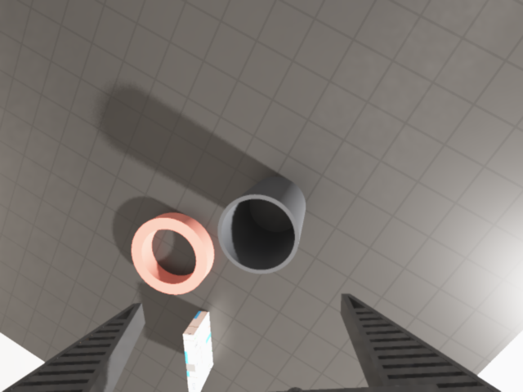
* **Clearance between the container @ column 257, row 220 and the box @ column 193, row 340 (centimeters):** 14.6 centimetres
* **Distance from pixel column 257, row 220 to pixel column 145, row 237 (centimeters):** 14.8 centimetres
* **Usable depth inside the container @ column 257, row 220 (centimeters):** 10.2 centimetres
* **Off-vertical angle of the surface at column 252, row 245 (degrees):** 1°
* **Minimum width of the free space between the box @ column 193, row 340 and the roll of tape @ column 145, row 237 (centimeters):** 4.0 centimetres
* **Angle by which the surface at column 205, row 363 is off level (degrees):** 90°
